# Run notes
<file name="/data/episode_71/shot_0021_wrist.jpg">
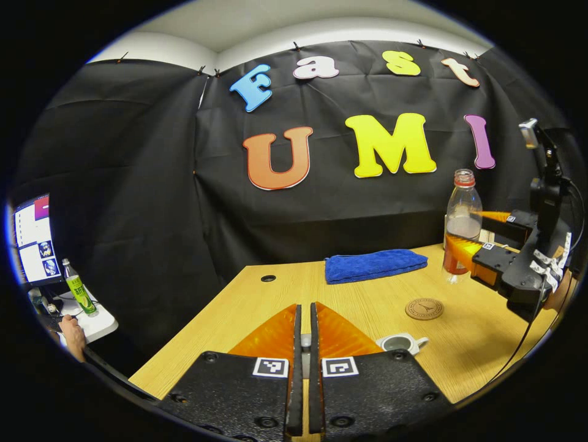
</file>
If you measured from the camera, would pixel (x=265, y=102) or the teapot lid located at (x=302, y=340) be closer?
teapot lid located at (x=302, y=340)
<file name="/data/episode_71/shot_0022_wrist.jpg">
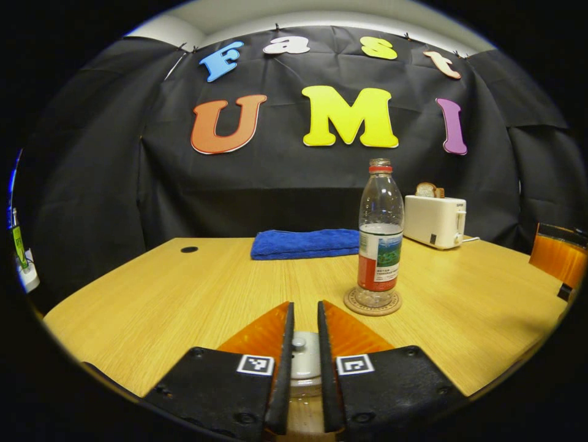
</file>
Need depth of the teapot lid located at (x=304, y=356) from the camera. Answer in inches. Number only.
3.1
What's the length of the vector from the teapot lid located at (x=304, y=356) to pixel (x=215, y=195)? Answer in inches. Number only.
24.7
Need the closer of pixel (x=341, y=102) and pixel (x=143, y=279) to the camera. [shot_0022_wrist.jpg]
pixel (x=143, y=279)
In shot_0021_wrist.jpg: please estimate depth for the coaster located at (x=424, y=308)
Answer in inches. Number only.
12.0
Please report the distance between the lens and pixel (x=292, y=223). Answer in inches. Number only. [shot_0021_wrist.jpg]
28.8
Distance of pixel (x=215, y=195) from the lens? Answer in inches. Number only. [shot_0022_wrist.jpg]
24.3
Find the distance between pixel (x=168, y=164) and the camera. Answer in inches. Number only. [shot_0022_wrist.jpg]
24.1
